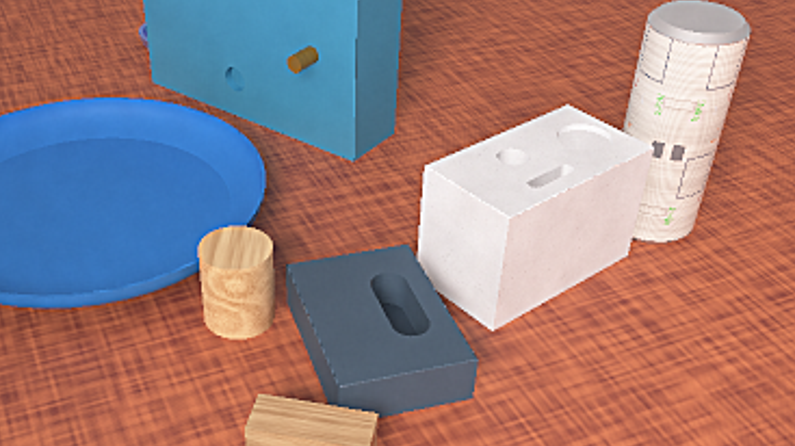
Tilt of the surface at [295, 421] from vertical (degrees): 90
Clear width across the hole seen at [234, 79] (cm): 1.8
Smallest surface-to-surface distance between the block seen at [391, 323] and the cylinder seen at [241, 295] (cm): 0.9
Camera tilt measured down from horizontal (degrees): 34
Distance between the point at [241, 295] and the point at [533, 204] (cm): 15.6
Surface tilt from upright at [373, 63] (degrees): 0
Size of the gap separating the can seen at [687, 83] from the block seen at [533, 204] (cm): 1.1
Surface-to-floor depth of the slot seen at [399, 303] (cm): 2.1
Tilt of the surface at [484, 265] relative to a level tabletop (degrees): 90
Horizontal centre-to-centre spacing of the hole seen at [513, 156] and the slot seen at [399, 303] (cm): 9.2
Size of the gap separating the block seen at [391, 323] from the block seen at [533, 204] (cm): 0.8
